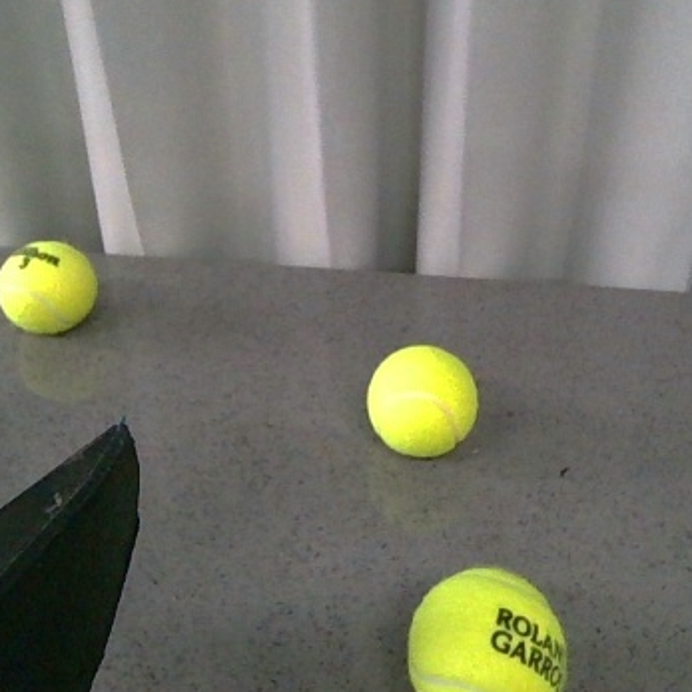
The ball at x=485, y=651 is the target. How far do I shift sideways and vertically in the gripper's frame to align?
Move the gripper 3 centimetres to the right and 22 centimetres down.
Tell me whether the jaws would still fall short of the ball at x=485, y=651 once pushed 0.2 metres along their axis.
No.
